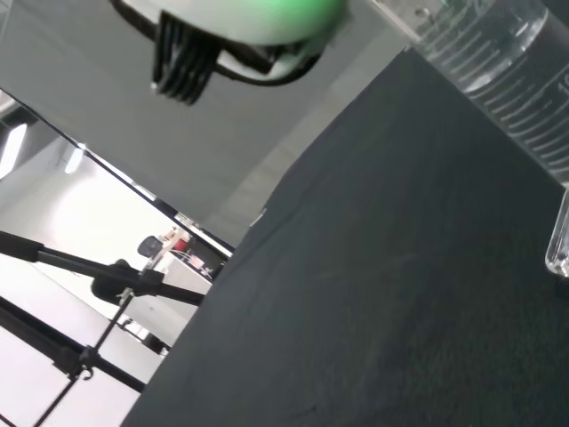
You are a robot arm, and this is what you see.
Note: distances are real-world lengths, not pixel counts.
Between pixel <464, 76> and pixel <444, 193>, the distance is 14.7 cm.
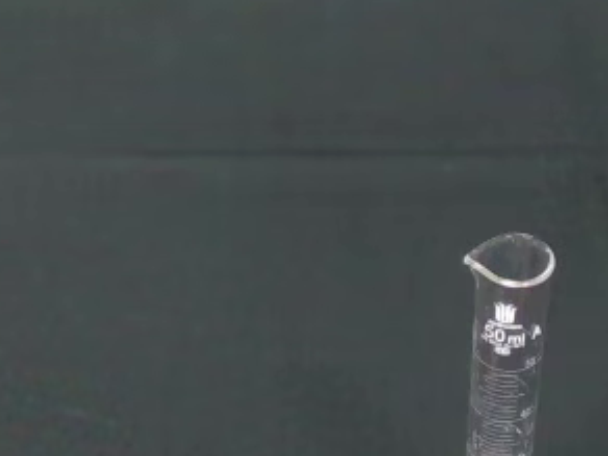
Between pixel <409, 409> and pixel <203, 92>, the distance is 30.5 cm.
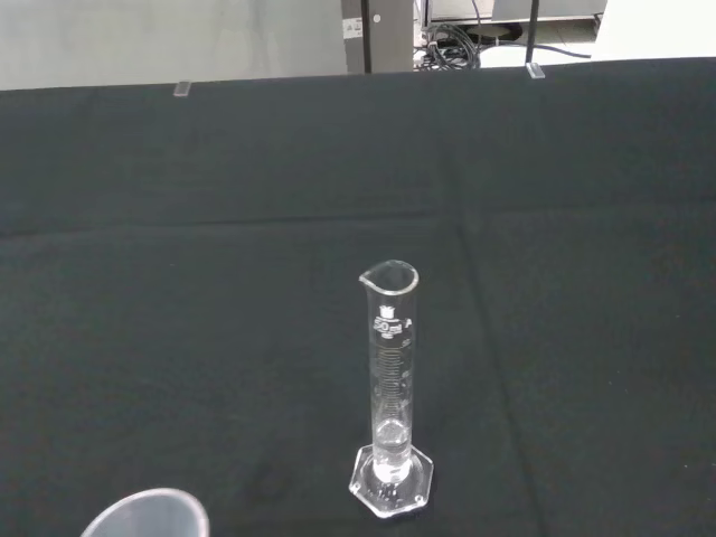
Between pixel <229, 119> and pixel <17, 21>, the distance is 124.9 cm.
